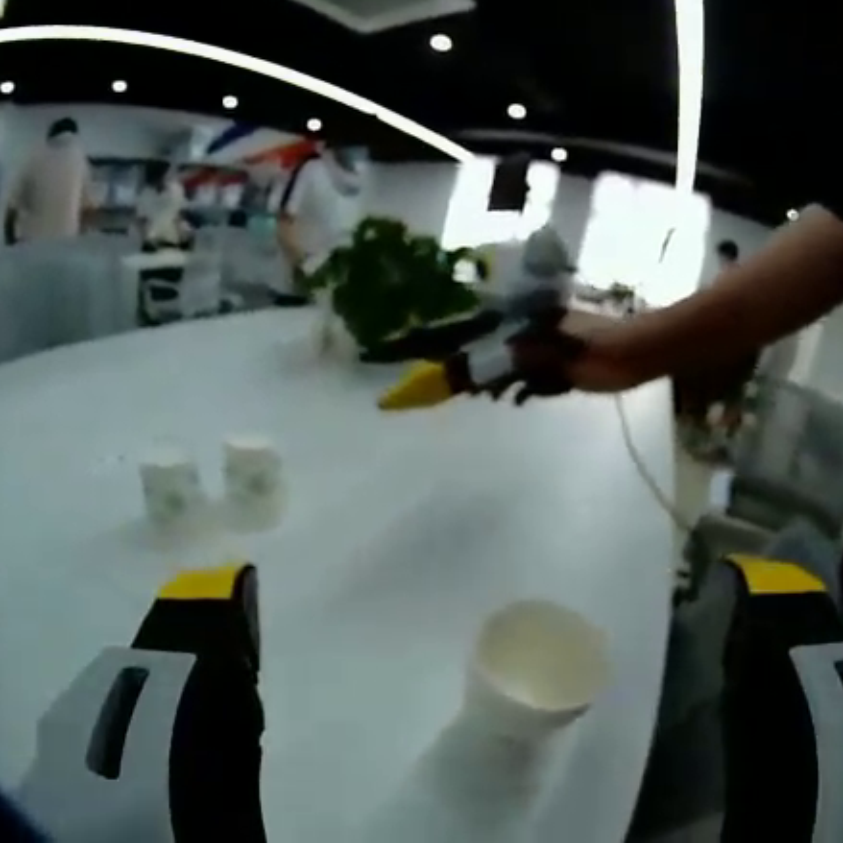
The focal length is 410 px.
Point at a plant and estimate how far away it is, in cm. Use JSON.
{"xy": [392, 285], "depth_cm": 66.7}
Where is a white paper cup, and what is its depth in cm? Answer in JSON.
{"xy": [538, 671], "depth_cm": 16.4}
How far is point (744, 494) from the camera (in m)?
1.029
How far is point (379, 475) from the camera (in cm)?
47.1
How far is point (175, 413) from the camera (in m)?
0.474
